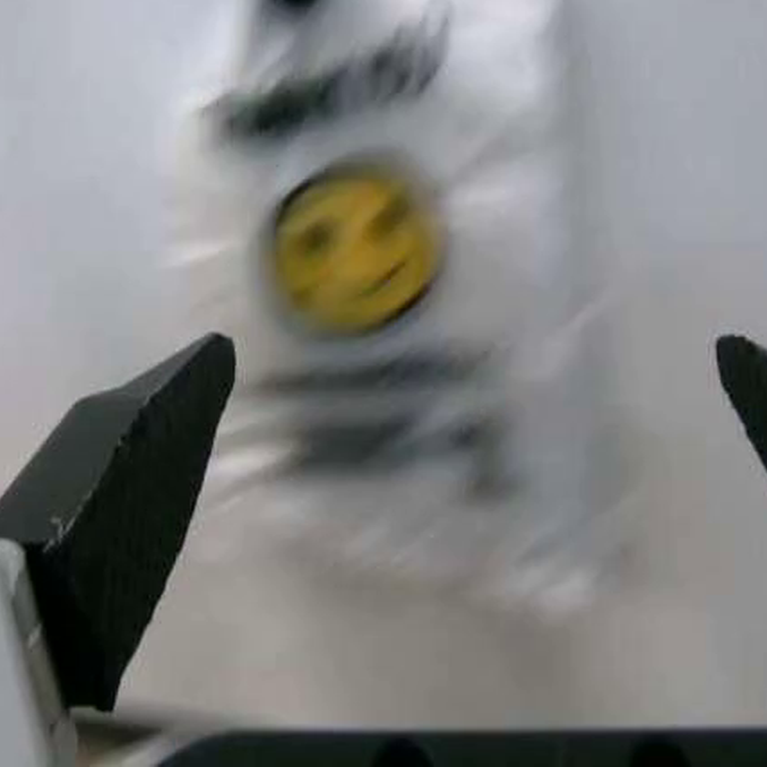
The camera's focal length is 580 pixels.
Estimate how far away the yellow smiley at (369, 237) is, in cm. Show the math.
Actual size: about 11.0 cm
Endpoints: (283, 295), (421, 203)
Apparent size = sqrt((421 - 283)^2 + (295 - 203)^2) = 166 px
Depth = focal length * actual size / apparent size = 580 * 11.0 / 166 = 38.4 cm
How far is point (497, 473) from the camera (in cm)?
39.0
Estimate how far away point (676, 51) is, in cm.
34.0
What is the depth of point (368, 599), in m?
0.43
